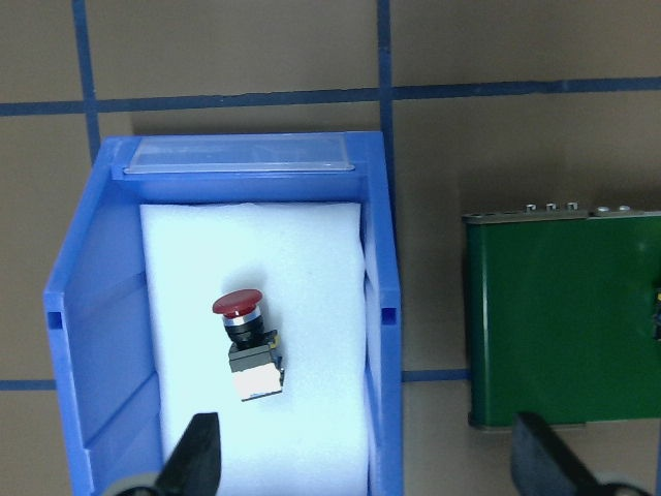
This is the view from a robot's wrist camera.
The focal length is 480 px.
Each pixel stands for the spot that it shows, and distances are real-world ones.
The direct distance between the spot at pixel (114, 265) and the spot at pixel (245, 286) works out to 3.8 inches.
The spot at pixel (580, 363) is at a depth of 13.6 inches.
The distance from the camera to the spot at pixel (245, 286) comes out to 14.9 inches.
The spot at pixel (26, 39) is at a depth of 14.9 inches.
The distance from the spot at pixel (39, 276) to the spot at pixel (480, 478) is 16.9 inches.
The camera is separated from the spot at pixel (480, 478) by 17.2 inches.
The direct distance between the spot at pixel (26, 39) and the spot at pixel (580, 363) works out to 19.4 inches.
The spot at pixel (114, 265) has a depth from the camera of 13.0 inches.
